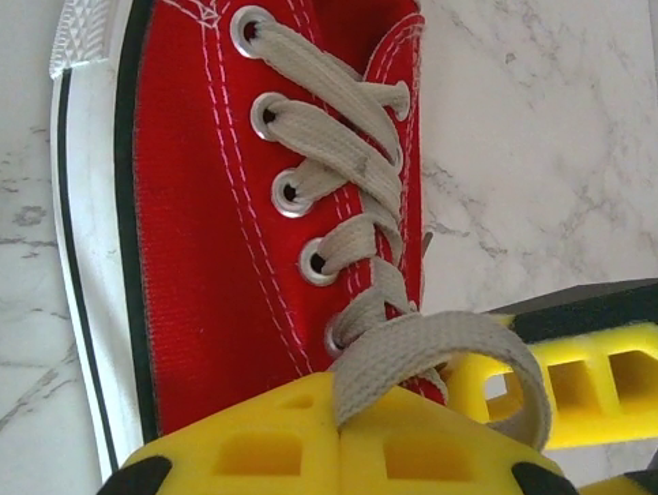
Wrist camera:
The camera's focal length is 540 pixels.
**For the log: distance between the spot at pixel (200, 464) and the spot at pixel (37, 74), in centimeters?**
roughly 8.6 cm

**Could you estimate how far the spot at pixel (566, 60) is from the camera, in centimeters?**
roughly 35.6 cm

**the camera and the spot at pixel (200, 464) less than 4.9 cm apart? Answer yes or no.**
no

